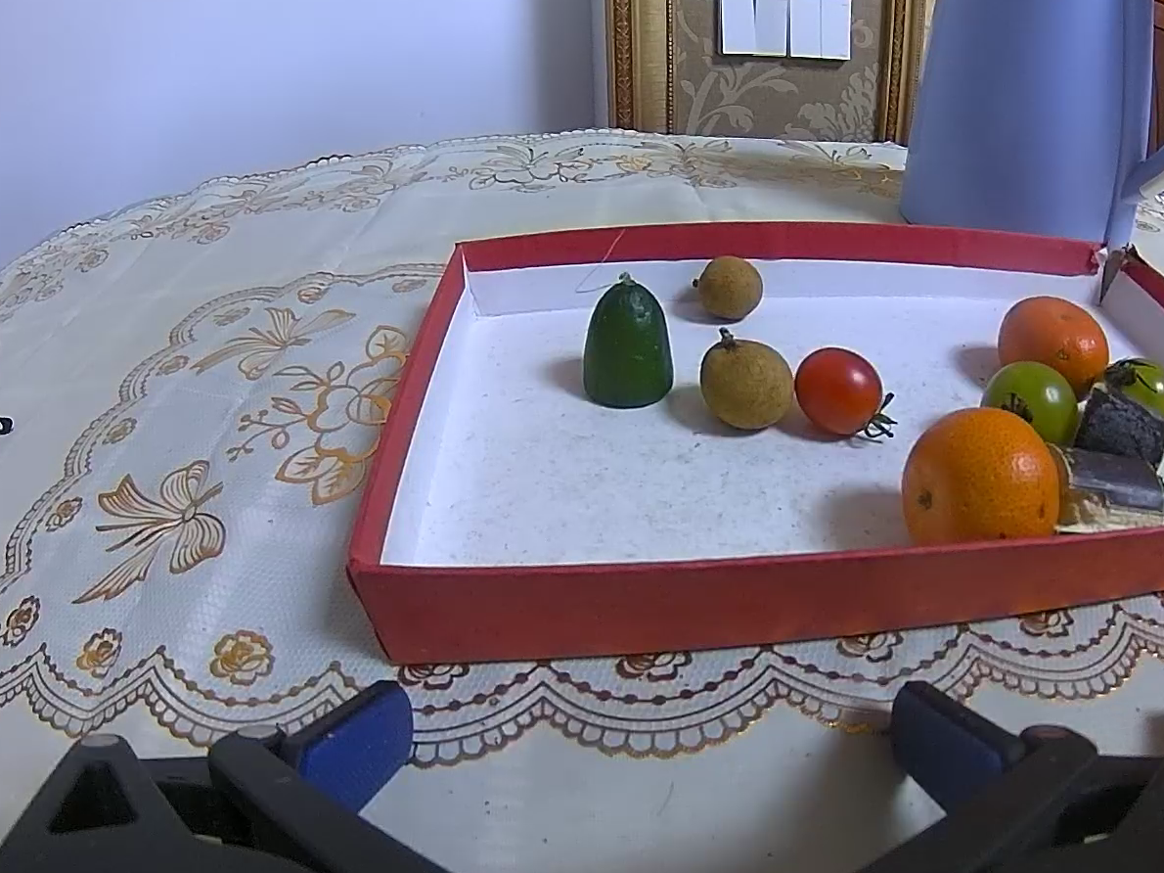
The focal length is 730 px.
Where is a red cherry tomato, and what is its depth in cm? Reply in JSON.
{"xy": [838, 390], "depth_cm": 21.5}
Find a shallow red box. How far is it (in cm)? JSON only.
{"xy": [773, 593], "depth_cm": 15.2}
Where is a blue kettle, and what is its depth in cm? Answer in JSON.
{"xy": [1056, 60], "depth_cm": 28.3}
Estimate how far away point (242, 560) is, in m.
0.188
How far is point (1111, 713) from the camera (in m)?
0.149
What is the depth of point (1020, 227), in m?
0.345
